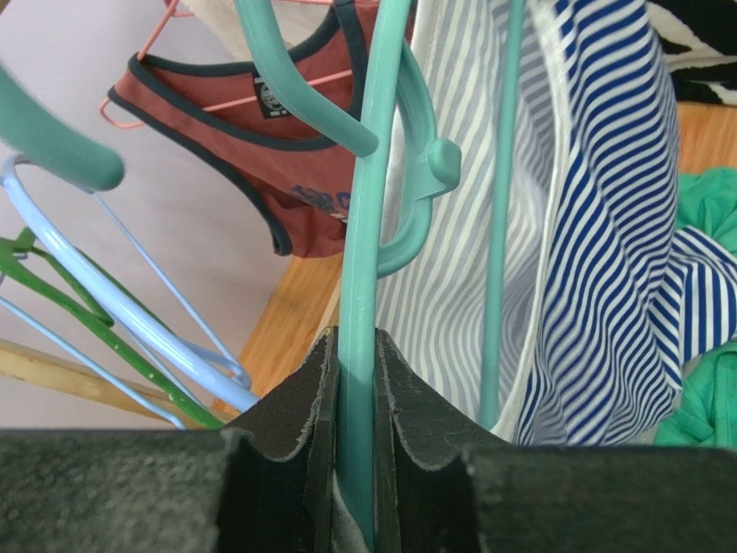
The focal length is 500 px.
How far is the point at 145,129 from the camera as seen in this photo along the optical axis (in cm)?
66.9

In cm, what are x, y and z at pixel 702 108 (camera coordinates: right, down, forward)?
(41.4, -20.8, 62.1)

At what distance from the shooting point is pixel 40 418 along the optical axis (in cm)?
65.0

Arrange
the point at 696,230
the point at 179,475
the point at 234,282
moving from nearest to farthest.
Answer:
the point at 179,475, the point at 696,230, the point at 234,282

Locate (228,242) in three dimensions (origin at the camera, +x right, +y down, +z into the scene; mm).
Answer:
(-226, -55, 802)

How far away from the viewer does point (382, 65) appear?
0.121 meters

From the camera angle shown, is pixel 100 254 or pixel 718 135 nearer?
pixel 718 135

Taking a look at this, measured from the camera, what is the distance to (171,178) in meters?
0.710

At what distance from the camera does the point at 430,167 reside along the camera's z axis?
137 millimetres

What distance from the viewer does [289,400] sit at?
91mm

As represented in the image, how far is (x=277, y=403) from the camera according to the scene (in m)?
0.089

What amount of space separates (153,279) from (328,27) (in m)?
0.474

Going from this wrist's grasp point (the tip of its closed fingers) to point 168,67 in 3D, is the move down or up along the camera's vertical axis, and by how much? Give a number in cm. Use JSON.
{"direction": "up", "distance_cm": 21.7}

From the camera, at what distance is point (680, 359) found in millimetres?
386

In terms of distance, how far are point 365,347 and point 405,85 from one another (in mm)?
69

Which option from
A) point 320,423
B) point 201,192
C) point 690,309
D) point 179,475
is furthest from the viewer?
point 201,192

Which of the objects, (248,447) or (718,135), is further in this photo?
(718,135)

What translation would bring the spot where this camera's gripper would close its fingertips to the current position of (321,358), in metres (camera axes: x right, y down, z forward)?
(-0.008, -0.001, -0.033)

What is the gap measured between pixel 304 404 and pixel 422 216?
7.0 centimetres

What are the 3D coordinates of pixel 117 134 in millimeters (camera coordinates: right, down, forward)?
(-329, -185, 644)

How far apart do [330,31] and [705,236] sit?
365 mm

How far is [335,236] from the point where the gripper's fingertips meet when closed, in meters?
0.544

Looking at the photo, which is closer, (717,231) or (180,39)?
(717,231)

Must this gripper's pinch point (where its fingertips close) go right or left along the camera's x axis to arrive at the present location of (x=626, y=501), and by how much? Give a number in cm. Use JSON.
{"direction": "right", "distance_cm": 1.9}

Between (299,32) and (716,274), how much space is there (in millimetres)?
465

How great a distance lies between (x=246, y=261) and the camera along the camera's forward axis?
32.88 inches

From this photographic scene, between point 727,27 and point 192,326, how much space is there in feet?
2.641
